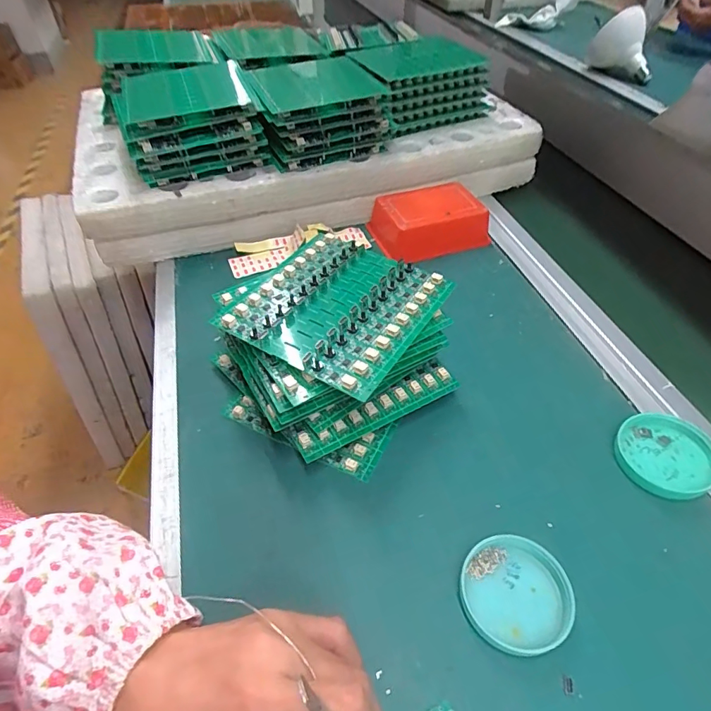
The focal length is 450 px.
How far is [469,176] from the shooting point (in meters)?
0.58

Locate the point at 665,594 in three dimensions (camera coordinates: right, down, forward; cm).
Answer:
(19.5, 15.1, 28.6)

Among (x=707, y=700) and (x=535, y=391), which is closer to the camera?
(x=707, y=700)

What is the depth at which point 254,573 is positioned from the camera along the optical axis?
0.972ft

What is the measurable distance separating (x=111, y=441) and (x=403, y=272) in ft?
3.26

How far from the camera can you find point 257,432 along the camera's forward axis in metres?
0.37

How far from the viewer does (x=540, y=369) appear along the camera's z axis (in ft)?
1.35

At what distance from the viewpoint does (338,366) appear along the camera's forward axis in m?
0.30

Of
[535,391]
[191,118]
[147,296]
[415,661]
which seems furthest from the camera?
[147,296]

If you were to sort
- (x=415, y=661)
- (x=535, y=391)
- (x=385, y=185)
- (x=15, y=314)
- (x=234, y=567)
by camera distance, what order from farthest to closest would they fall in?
(x=15, y=314)
(x=385, y=185)
(x=535, y=391)
(x=234, y=567)
(x=415, y=661)

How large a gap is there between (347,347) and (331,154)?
31.6 centimetres

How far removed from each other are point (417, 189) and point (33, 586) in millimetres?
523

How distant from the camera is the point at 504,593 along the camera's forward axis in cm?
28.5

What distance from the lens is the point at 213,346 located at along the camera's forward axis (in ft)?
1.43

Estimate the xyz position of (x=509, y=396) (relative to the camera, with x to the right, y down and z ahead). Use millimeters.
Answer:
(131, 35, 388)

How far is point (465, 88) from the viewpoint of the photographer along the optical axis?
58.1 centimetres

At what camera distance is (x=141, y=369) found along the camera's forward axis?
101.3 centimetres

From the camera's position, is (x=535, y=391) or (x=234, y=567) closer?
(x=234, y=567)

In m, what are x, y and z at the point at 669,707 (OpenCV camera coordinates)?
(0.172, 0.193, 0.248)

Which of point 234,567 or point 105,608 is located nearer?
point 105,608

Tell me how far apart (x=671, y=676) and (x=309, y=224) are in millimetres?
501

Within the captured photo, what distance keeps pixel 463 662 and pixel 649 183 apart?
702 mm

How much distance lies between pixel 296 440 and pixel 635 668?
0.25 metres
